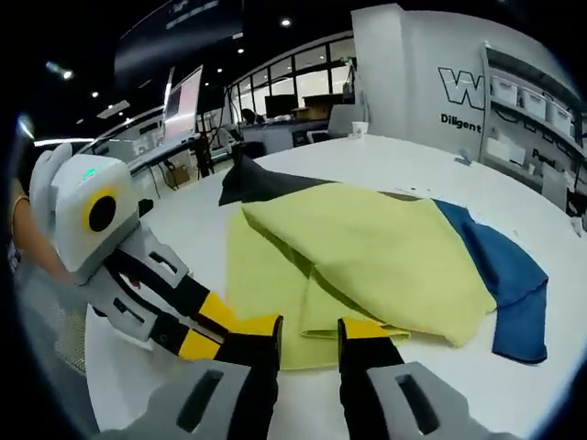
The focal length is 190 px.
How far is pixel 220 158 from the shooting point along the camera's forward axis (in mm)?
3713

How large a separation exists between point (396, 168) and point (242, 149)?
2.275 meters

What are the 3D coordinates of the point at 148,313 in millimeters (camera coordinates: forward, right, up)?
(89, -103, -56)

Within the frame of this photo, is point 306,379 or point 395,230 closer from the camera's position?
point 306,379

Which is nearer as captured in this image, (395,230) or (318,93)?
(395,230)

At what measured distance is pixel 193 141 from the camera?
48.4 cm

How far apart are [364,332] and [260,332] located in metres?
0.052

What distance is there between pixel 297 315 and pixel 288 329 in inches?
0.56

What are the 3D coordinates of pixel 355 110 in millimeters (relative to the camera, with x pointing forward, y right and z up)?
(1890, 607, 1377)

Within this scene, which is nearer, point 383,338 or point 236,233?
point 383,338

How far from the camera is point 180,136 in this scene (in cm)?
48.1

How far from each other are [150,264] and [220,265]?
4.03 inches

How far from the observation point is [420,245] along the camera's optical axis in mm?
183

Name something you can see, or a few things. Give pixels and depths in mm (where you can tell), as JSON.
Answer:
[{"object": "round white table", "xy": [165, 367], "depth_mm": 101}, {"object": "flat blue fabric sheet", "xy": [509, 275]}]

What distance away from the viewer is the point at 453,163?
19.38 inches

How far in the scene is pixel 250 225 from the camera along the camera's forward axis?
0.838 ft

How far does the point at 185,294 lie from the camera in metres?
0.116

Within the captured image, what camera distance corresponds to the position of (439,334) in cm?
10.7
